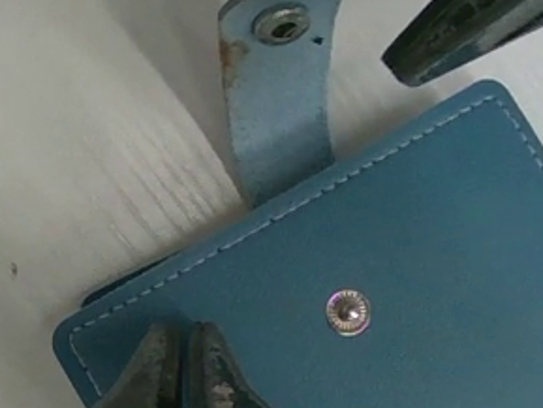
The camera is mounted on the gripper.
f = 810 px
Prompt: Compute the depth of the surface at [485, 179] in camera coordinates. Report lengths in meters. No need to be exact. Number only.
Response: 0.16

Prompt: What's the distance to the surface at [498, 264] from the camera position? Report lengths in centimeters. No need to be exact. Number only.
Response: 16

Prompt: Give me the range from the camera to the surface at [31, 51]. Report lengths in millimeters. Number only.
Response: 160

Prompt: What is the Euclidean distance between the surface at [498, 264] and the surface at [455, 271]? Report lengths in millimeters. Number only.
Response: 9

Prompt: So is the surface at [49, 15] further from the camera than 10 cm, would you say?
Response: Yes.

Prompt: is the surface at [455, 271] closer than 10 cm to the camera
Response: No.

